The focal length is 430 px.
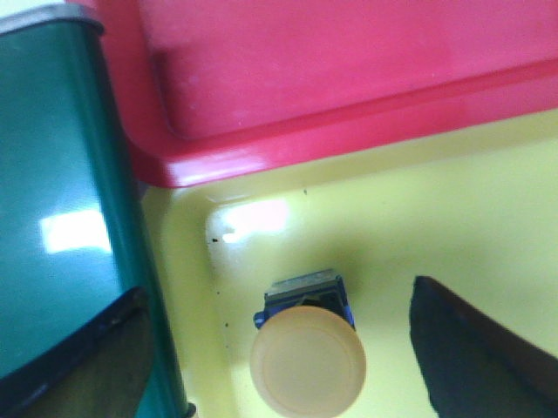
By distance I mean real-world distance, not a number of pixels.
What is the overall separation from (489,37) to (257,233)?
14.6 cm

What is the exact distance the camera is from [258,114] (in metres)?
0.21

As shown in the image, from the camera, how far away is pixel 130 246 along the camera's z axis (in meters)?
0.16

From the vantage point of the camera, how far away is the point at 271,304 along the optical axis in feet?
0.60

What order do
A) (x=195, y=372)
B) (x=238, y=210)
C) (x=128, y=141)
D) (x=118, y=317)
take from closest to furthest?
1. (x=118, y=317)
2. (x=128, y=141)
3. (x=195, y=372)
4. (x=238, y=210)

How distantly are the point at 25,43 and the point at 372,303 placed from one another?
0.18 metres

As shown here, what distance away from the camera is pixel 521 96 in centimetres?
17.6

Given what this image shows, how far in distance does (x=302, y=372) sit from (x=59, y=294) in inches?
3.58

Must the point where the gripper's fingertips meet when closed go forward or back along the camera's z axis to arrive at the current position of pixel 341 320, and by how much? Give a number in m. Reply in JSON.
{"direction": "forward", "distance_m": 0.029}

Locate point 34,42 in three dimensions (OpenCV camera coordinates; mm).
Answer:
(-85, -55, 151)

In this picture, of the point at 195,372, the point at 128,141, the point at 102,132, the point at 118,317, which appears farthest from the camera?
the point at 195,372

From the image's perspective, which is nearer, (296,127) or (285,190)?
(296,127)

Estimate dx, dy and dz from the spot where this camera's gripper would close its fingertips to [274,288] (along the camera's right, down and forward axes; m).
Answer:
(-0.004, 0.012, 0.093)

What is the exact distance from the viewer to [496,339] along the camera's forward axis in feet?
0.27

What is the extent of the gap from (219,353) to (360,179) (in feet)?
0.37

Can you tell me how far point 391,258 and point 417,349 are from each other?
10.6cm

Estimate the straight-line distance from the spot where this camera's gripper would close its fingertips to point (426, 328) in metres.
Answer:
0.04

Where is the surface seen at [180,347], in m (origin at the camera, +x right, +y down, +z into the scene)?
(-0.040, 0.062, 0.181)

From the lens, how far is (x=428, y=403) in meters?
0.22

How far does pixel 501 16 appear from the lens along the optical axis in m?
0.20

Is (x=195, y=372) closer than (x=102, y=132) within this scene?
No

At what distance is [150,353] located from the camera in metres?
0.11

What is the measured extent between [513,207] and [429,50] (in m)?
0.09

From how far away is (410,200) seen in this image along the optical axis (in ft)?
0.70

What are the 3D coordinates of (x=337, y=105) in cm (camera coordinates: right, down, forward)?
(3.0, -4.6, 21.2)

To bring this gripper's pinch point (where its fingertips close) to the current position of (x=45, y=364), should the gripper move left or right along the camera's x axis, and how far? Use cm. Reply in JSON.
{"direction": "left", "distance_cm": 4.4}

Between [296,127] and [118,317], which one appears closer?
[118,317]
